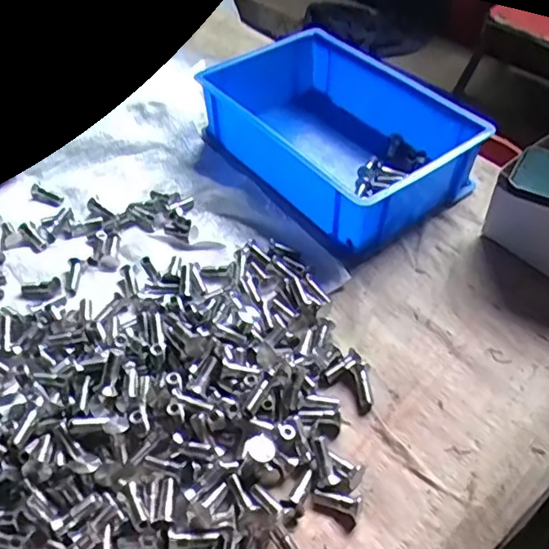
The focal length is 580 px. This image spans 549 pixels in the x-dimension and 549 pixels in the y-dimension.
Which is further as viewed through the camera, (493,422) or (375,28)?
(375,28)

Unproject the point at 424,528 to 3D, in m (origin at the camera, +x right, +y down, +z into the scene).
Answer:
(0.108, 0.182, 0.416)

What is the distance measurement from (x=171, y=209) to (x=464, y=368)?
0.341m

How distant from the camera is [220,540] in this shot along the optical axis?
0.399 meters

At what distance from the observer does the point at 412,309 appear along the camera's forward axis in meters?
0.555

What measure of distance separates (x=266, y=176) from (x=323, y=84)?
0.209 metres

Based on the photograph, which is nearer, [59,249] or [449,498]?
[449,498]

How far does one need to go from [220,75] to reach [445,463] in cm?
49.2

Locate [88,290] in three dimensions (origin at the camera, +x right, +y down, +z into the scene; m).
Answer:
(-0.181, 0.016, 0.565)

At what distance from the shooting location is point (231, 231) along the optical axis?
2.055 feet

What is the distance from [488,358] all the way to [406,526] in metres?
0.175

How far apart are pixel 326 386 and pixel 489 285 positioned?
8.12 inches

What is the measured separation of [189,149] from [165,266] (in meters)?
0.203

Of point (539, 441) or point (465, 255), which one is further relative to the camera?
point (465, 255)

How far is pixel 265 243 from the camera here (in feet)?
1.963

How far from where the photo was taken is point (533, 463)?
461mm

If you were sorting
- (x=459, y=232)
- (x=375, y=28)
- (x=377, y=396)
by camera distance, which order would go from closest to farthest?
(x=377, y=396)
(x=459, y=232)
(x=375, y=28)

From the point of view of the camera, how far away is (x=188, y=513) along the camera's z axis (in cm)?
40.9

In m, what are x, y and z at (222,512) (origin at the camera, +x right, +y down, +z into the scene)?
(-0.038, 0.173, 0.421)

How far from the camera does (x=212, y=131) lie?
73.3cm

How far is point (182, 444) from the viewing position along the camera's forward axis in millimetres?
444

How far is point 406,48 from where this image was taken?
1.375 m

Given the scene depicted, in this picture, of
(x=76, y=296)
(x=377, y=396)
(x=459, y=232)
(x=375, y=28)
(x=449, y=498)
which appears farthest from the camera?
(x=375, y=28)
